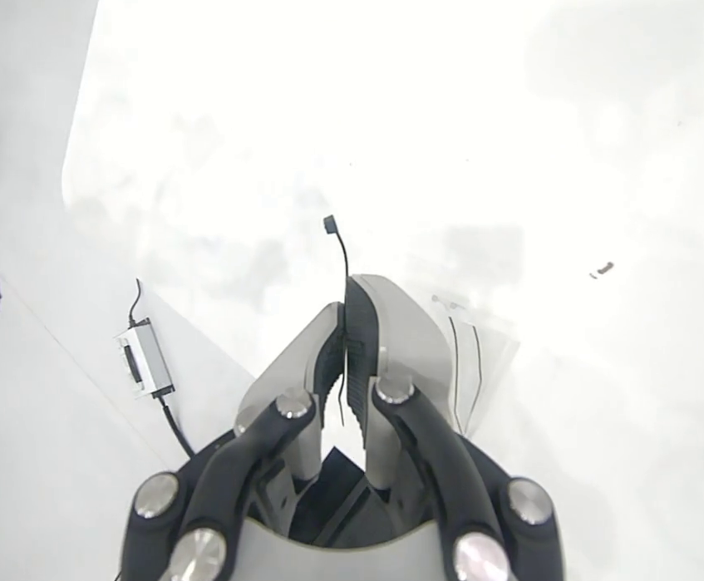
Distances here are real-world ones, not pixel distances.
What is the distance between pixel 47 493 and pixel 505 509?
8.057 ft

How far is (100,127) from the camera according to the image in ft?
1.201

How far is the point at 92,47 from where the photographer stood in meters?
0.359

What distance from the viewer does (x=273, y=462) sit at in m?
0.074

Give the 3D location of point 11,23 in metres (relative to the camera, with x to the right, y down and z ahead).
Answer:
(-1.377, -1.073, 1.485)

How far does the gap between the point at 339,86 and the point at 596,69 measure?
0.502 feet

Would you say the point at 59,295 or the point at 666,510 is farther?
the point at 59,295

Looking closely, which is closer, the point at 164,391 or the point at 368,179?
the point at 368,179

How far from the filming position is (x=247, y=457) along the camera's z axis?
7.2 centimetres

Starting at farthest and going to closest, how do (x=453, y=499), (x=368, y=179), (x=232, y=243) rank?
(x=232, y=243), (x=368, y=179), (x=453, y=499)

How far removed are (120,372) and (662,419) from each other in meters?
1.674

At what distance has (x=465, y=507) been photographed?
0.064m

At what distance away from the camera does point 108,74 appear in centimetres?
35.4

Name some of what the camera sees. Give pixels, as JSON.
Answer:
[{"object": "thin black zip tie", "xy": [331, 224]}]

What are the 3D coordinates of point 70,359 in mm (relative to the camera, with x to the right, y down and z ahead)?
(-1233, 304, 1572)

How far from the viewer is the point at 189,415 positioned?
4.280ft

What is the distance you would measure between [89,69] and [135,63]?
2.63 inches

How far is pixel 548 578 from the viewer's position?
0.193 ft
